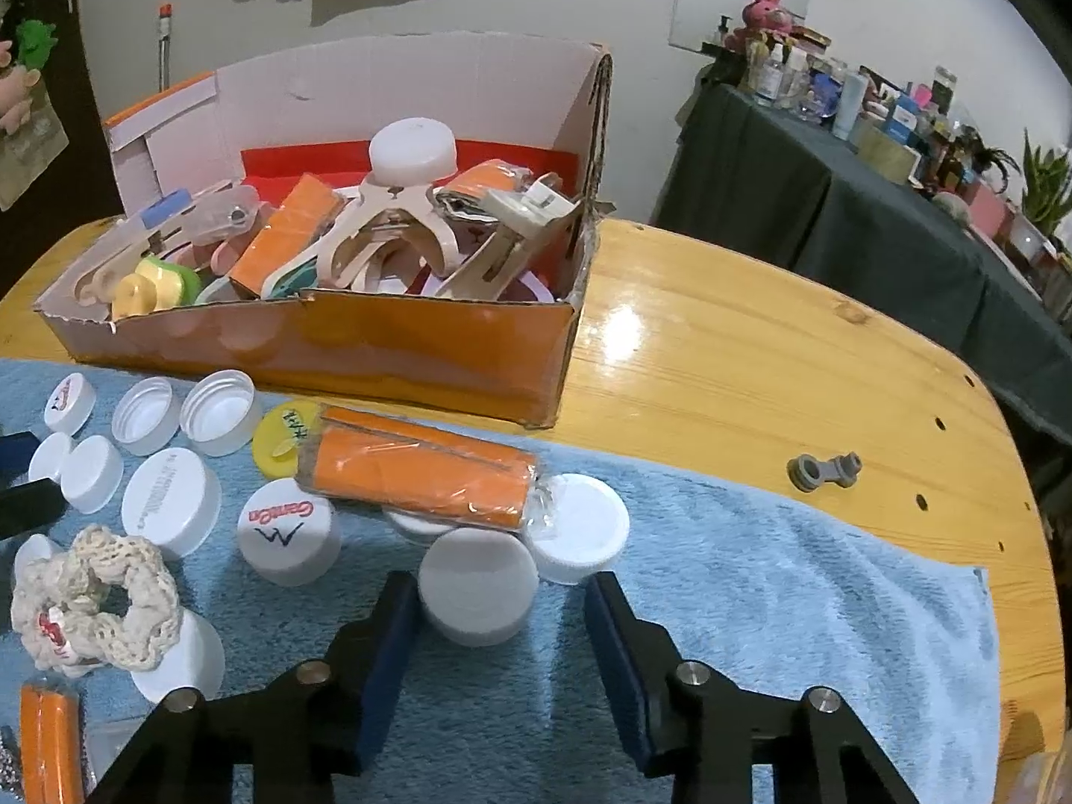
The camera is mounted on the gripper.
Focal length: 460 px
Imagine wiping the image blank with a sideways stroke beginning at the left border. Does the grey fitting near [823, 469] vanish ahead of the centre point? no
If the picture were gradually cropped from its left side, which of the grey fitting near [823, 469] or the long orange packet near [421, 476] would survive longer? the grey fitting
